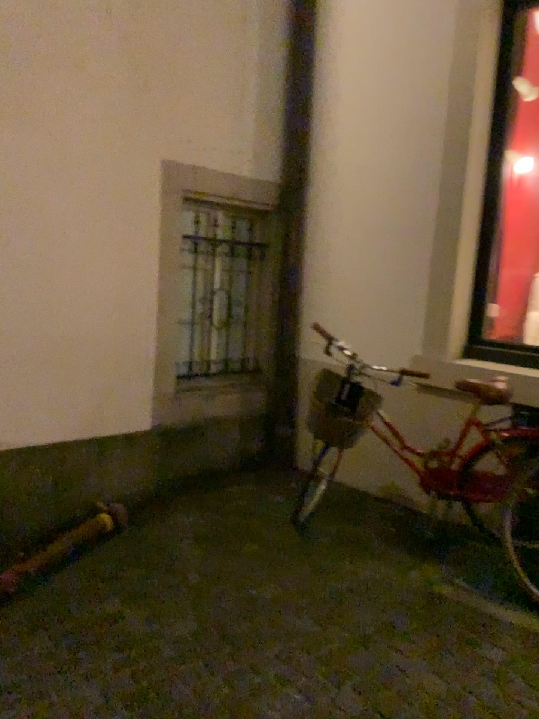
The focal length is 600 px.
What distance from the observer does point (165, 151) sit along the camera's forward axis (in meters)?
3.43

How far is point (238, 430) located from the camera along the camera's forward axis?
4.09 m

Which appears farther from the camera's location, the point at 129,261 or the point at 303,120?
the point at 303,120

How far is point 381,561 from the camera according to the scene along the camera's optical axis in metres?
2.86

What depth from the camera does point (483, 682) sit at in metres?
2.00

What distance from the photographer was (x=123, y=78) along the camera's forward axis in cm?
319

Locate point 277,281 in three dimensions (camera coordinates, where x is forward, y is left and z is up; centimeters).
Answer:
(417, -7, 49)

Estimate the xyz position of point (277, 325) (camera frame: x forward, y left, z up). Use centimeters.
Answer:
(419, -7, 18)

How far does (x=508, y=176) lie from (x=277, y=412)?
6.80 ft

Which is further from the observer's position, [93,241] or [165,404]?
[165,404]

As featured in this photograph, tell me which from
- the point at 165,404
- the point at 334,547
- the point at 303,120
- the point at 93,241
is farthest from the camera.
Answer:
the point at 303,120

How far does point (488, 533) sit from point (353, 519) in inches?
27.4

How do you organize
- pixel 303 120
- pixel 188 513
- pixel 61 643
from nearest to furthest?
pixel 61 643, pixel 188 513, pixel 303 120

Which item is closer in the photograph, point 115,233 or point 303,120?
point 115,233

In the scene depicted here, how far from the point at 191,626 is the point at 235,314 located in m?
2.30

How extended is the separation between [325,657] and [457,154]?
249 cm

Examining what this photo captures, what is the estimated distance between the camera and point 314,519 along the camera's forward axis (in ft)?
10.8

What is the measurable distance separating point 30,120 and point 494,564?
3039 mm

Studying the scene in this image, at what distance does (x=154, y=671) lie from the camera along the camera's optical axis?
2105 mm

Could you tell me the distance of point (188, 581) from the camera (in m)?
2.72

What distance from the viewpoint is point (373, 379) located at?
2848 mm

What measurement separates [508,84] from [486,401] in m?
1.74

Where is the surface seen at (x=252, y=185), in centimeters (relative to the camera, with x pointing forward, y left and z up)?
(390, 10, 108)
